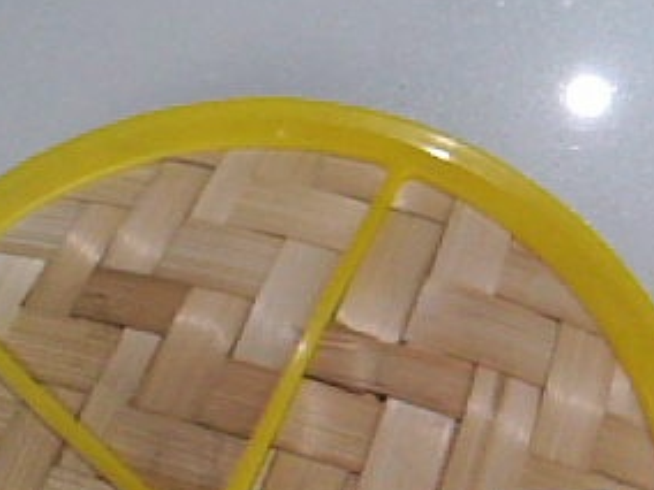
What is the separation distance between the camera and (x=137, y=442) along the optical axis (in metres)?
0.238

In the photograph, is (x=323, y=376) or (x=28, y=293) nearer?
(x=323, y=376)

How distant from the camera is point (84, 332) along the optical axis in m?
0.253

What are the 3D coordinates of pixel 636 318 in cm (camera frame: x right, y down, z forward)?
(6.9, 1.6, 24.8)

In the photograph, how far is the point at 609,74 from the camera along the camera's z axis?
0.420 meters

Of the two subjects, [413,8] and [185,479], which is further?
[413,8]

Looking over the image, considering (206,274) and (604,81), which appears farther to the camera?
(604,81)

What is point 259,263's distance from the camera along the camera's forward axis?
253 mm

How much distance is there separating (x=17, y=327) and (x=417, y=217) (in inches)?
3.66

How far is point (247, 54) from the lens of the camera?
449 millimetres

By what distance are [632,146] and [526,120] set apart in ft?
0.131

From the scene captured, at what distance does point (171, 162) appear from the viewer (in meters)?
0.273

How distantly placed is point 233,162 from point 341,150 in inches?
1.01

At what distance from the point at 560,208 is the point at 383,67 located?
0.190 metres

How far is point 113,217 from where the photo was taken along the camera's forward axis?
26.7 cm

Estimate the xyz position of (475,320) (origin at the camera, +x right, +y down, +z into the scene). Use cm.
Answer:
(3.2, 1.7, 24.4)

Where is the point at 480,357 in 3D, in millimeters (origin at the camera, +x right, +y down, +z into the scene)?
(33, 24, 241)

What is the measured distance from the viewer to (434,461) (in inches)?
9.15

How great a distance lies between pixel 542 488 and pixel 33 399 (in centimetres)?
11.0

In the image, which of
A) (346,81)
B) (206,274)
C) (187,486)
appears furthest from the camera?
(346,81)

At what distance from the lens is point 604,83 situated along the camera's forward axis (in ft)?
1.375

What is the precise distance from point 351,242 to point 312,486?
55 millimetres

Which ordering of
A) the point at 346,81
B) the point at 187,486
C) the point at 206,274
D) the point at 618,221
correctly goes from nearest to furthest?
the point at 187,486, the point at 206,274, the point at 618,221, the point at 346,81
